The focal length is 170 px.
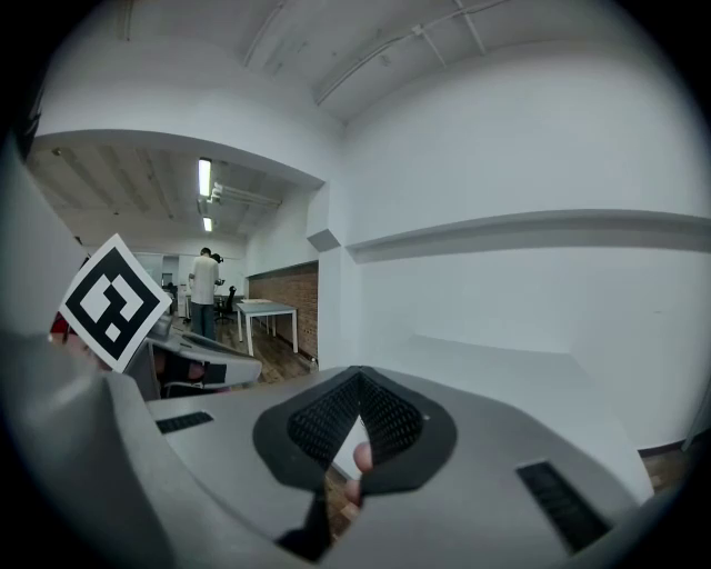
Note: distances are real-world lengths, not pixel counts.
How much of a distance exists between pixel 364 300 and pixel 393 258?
0.484 m

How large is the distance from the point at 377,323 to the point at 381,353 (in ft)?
2.007

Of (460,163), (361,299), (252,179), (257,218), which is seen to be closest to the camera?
(460,163)

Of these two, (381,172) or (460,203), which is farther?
(381,172)

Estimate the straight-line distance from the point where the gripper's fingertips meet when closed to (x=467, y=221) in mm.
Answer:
1035

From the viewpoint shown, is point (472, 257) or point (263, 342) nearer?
point (472, 257)

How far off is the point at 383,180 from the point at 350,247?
2.159ft

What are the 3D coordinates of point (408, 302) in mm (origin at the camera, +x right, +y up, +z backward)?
(381, -142, -1241)

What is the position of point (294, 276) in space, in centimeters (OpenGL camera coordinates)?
(-107.1, 13.7, -271.1)

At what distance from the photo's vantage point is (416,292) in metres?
1.200

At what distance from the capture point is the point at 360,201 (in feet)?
4.595

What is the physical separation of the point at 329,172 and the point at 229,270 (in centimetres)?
579.5

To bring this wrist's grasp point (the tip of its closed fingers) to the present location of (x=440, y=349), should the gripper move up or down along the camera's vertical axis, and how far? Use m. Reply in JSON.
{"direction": "down", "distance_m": 0.323}

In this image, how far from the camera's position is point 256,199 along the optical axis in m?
2.874

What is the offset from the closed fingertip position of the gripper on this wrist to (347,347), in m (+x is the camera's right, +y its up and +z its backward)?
(-0.103, -0.565, -1.466)

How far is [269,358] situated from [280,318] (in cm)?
102.2

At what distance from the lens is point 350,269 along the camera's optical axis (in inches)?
62.76

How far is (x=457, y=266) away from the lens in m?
0.988

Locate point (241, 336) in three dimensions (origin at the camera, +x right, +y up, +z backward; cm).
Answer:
(-237.2, -105.6, -290.9)

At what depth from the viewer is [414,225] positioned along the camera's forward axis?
1042mm

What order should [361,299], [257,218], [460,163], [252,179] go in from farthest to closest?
[257,218], [252,179], [361,299], [460,163]

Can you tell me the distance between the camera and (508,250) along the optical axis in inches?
30.09

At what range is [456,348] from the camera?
2.843ft

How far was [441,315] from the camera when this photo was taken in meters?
1.059

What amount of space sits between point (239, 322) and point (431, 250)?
356.5cm

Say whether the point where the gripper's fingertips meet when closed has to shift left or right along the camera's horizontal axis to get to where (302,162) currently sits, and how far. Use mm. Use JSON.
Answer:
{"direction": "left", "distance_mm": 511}

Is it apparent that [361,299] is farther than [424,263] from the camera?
Yes
